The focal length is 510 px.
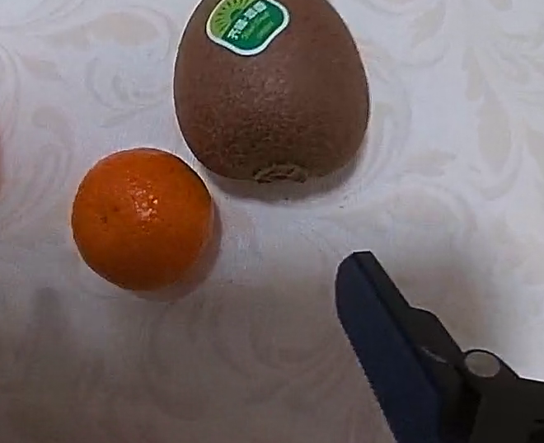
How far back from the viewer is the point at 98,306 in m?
0.14

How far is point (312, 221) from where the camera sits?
0.491 feet

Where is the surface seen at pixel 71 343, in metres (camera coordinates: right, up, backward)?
(-0.058, -0.038, -0.141)

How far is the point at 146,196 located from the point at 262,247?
0.138 ft

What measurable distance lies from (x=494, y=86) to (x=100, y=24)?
14.0cm

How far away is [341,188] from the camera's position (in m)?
0.15

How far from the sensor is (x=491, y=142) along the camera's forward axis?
0.16m

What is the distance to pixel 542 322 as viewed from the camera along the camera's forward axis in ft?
0.48

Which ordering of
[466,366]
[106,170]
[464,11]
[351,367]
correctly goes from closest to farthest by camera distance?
[466,366] < [106,170] < [351,367] < [464,11]

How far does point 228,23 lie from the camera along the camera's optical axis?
118 mm

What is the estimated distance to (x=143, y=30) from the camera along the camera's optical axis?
0.16 meters

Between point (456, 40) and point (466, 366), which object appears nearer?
point (466, 366)

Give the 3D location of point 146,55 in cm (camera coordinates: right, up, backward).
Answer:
(-4.1, 5.4, -15.7)

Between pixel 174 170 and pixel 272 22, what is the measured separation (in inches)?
1.72

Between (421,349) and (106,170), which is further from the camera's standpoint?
(106,170)

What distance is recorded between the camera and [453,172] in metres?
0.15

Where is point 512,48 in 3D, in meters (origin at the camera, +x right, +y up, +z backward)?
(0.091, 0.057, -0.162)

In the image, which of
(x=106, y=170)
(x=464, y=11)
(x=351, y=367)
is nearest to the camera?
(x=106, y=170)

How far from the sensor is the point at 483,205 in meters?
0.15

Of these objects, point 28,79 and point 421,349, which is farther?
point 28,79

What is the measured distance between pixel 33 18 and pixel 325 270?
134mm

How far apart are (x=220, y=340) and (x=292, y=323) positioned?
0.82 inches

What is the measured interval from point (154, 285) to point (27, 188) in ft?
0.19
